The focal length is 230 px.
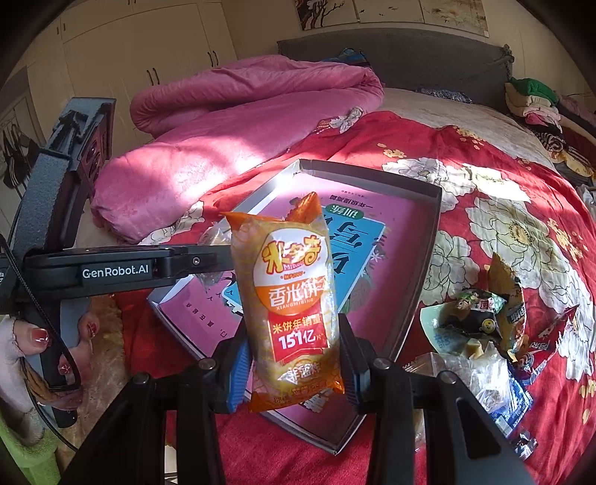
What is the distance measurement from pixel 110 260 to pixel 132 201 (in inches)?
12.37

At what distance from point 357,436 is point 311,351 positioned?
96 millimetres

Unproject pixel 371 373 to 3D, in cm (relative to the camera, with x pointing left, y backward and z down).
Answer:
(-2.8, -7.4, 4.2)

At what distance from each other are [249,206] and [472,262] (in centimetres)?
28.1

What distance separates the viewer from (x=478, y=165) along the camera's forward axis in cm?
32.8

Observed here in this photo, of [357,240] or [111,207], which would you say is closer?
[357,240]

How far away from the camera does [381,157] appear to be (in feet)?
1.20

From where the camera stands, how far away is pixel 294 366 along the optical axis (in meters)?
0.09

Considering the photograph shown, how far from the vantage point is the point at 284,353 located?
8.9 cm

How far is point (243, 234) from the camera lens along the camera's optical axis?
9.1cm

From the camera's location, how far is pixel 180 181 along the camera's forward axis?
0.34m

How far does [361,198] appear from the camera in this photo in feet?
0.95

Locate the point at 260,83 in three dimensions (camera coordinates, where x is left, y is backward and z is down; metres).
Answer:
(0.112, -0.571, -0.575)

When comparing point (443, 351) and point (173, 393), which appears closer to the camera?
point (173, 393)

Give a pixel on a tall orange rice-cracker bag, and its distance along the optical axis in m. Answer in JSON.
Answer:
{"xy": [294, 298], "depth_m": 0.090}

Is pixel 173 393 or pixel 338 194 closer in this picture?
pixel 173 393

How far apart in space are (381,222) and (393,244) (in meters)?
0.04

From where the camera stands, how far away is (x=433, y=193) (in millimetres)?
248
